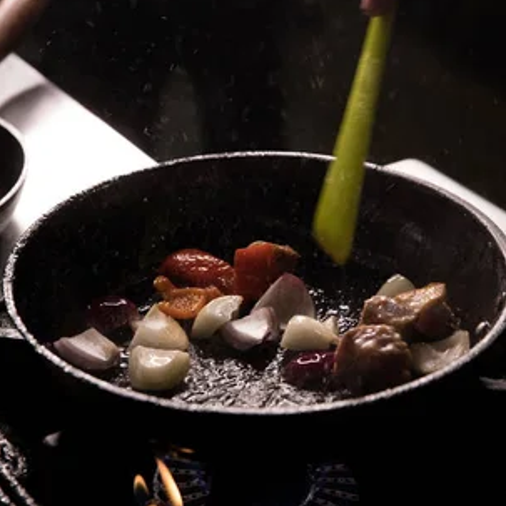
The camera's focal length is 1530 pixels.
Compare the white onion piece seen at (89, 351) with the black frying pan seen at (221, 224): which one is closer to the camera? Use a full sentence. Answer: The white onion piece seen at (89, 351) and the black frying pan seen at (221, 224) differ in depth, and the closer of them is the white onion piece.
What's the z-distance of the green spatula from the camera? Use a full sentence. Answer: As far as I can tell, the green spatula is 827 millimeters from the camera.
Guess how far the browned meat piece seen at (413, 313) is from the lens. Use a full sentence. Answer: The browned meat piece seen at (413, 313) sits 791 millimeters from the camera.
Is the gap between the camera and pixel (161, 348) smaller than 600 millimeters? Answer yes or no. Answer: No
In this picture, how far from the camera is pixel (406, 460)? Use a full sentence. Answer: The distance from the camera to pixel (406, 460) is 725 millimeters.
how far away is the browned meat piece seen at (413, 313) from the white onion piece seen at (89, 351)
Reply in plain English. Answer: Straight-line distance, the white onion piece seen at (89, 351) to the browned meat piece seen at (413, 313): 167 millimeters.
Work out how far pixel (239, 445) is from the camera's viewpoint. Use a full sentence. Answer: In camera coordinates, pixel (239, 445) has a depth of 663 millimeters.
